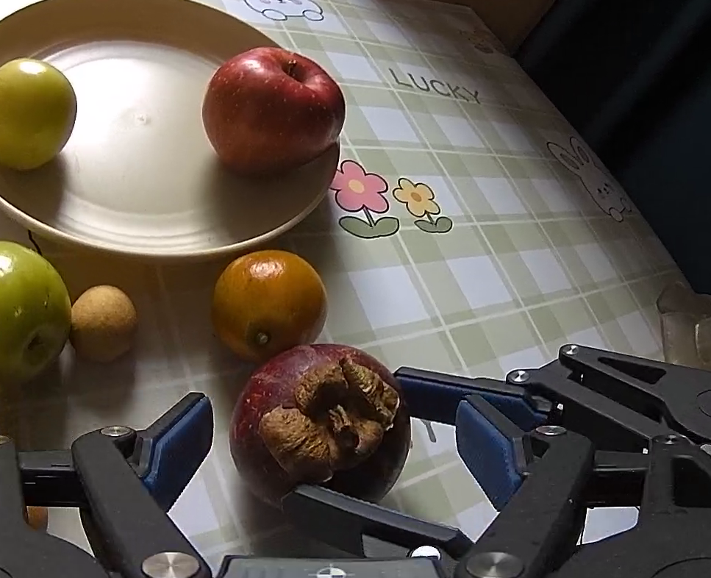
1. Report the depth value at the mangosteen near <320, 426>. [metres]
It's roughly 0.152 metres from the lens.
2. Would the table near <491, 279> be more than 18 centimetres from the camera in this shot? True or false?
True
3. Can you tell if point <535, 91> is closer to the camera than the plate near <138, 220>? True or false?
False
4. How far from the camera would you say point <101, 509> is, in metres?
Close to 0.071 metres.
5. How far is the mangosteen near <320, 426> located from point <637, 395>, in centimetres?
Looks like 10.8 centimetres.
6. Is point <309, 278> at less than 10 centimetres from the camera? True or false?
False
